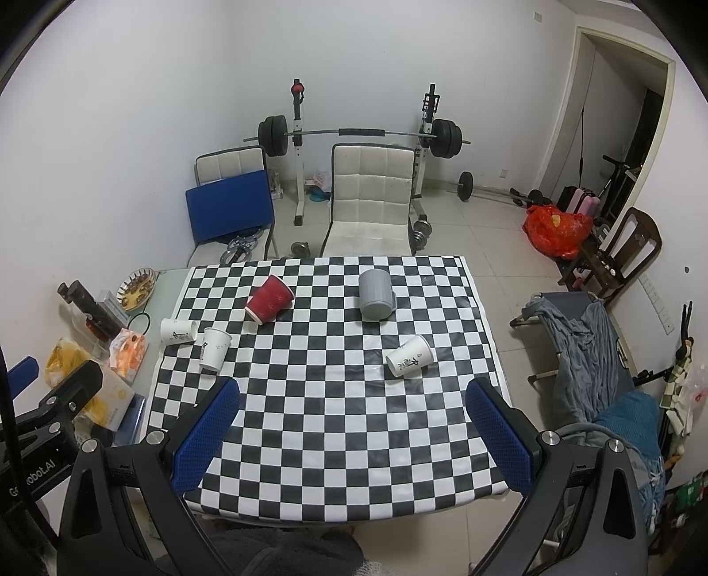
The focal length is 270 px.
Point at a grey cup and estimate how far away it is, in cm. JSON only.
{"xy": [377, 298], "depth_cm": 65.0}
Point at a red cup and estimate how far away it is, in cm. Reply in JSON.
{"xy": [274, 297], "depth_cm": 66.4}
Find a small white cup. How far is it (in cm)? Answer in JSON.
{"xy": [173, 331], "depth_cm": 59.6}
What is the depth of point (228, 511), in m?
0.401
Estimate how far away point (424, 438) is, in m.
0.523
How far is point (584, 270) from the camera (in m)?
1.838
